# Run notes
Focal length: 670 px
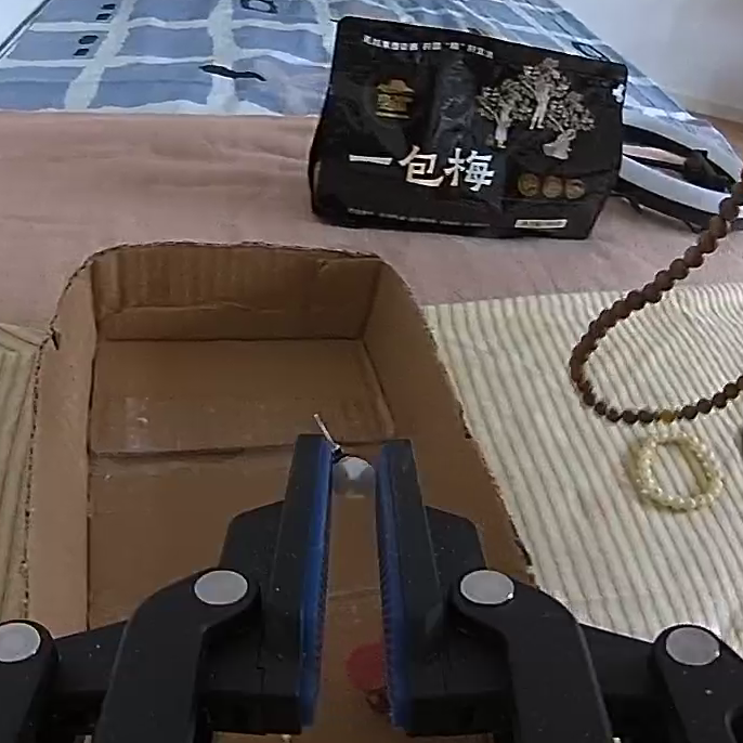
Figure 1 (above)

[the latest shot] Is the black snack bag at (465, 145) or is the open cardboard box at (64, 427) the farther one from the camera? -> The black snack bag
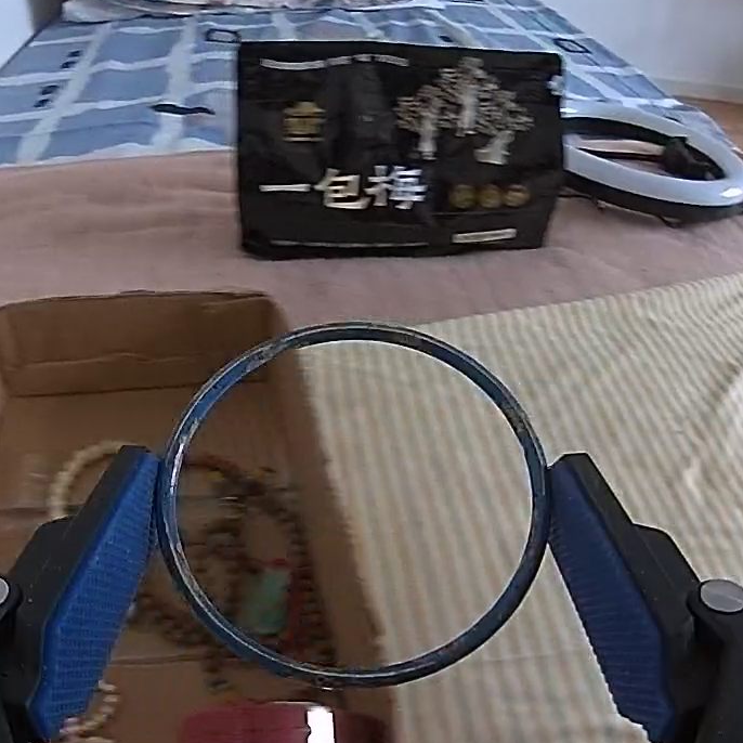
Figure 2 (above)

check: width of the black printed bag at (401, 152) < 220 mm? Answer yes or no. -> Yes
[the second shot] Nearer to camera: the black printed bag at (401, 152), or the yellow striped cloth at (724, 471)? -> The yellow striped cloth
